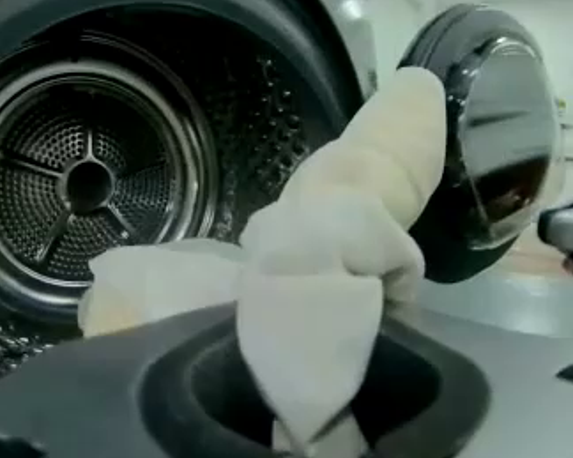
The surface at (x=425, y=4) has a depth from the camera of 135.0 inches.
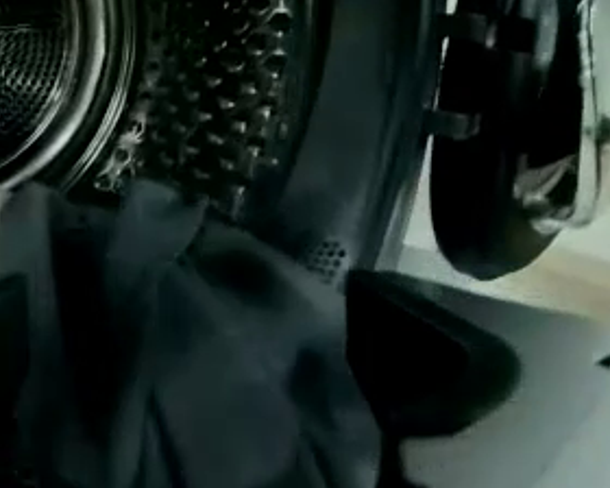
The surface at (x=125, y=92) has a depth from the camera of 16.5 inches.
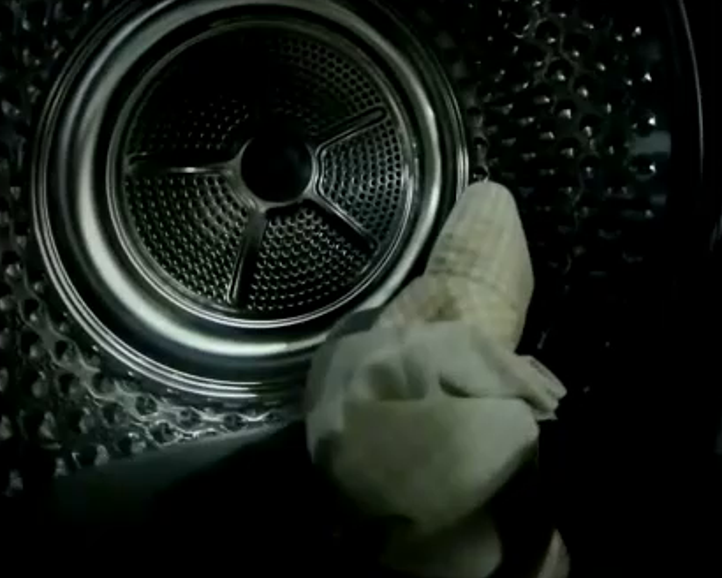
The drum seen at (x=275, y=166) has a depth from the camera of 12.9 inches.
